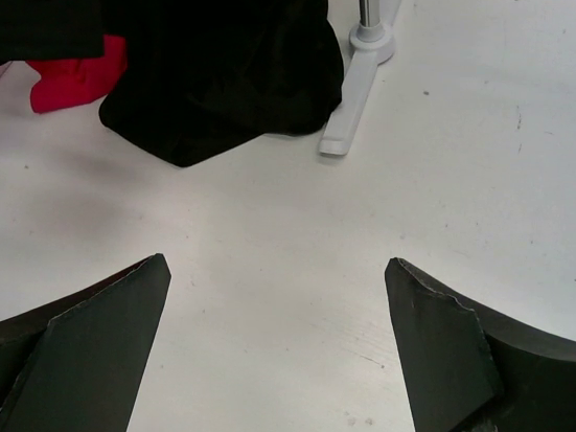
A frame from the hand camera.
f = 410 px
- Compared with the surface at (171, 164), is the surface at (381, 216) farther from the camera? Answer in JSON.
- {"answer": false}
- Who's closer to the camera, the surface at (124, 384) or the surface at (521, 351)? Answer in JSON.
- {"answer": "surface at (521, 351)"}
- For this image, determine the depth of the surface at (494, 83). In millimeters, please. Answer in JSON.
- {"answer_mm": 495}
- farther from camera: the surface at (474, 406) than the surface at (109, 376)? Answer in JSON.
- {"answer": false}
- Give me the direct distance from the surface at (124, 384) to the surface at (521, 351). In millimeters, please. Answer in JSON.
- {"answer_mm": 99}
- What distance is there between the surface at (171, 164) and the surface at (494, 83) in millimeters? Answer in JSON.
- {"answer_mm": 409}
